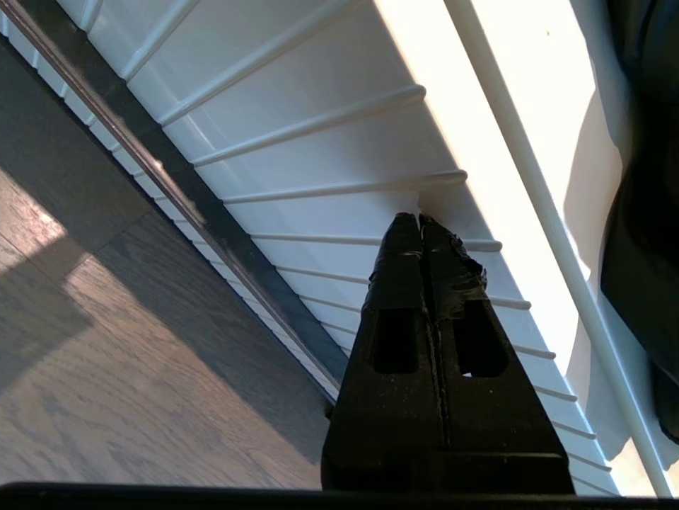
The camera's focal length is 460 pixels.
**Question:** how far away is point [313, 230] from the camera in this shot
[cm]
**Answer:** 17.6 centimetres

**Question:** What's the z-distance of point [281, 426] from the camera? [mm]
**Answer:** 559 millimetres

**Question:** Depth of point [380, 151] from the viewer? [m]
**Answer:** 0.115 metres

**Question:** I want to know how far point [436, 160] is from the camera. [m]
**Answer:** 0.104 metres

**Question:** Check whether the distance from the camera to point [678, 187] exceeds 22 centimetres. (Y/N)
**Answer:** N

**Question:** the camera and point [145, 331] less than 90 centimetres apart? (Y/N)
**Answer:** Y

